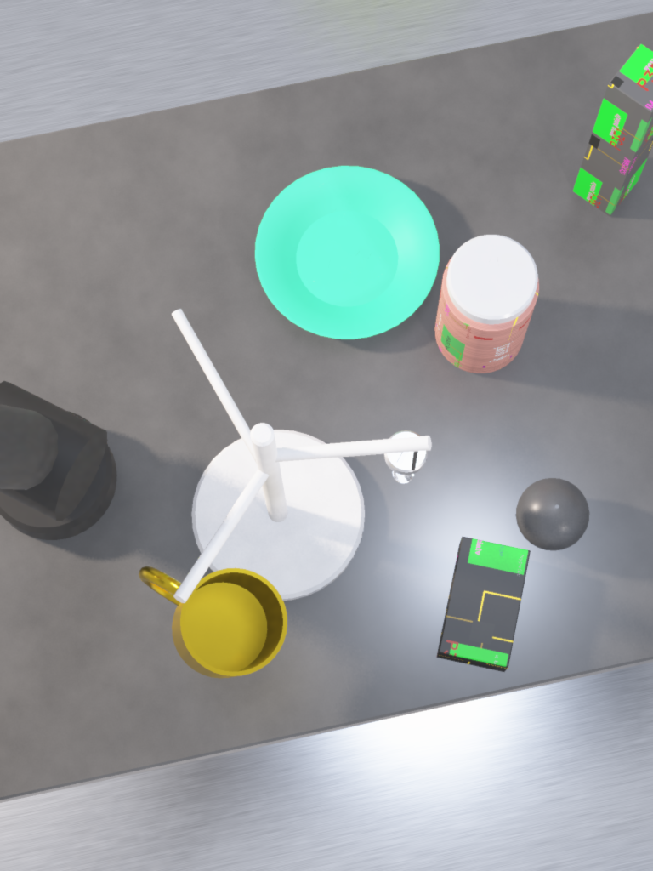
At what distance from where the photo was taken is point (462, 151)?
4.544 ft

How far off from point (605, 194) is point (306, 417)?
304 mm

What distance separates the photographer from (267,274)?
1.340 m

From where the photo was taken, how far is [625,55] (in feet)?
4.611

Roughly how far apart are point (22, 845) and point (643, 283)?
1064mm

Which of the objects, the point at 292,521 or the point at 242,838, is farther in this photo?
the point at 242,838

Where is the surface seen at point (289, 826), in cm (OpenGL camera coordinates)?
(-4.4, -46.7, -195.8)

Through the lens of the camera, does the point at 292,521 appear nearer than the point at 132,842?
Yes

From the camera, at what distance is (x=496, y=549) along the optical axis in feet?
4.143

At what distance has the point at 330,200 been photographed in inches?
53.77

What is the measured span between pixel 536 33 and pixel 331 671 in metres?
1.223

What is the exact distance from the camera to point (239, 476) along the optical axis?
4.271 ft

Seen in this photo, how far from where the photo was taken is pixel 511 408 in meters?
1.327

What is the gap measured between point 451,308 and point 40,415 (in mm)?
314

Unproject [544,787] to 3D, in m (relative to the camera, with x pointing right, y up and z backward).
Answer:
(0.262, -0.422, -1.966)

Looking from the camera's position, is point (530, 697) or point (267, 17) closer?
point (530, 697)

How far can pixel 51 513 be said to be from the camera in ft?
3.952
